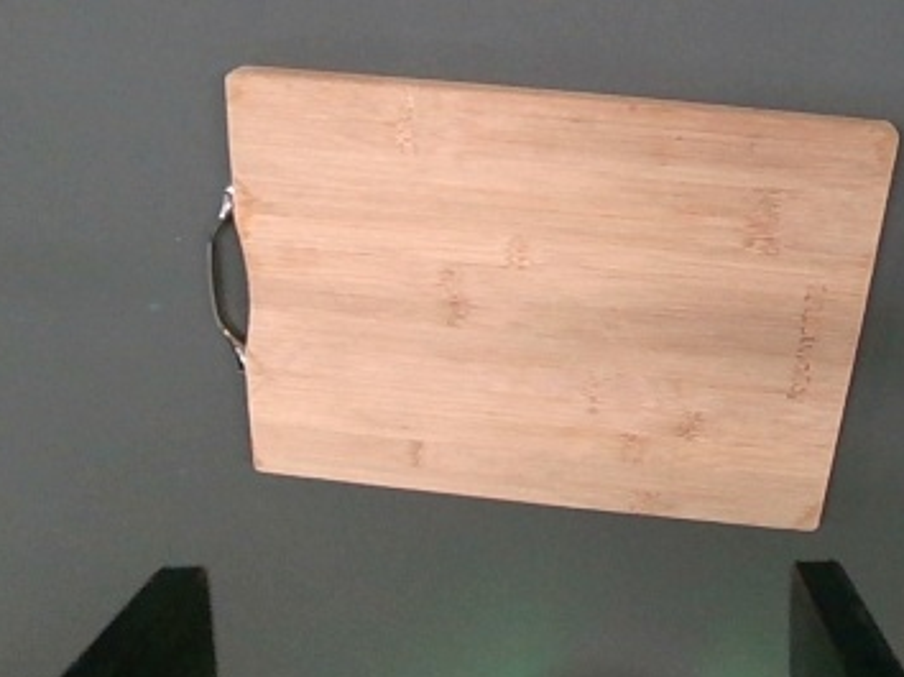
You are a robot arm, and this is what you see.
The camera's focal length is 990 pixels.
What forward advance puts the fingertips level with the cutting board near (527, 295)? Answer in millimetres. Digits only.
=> 358
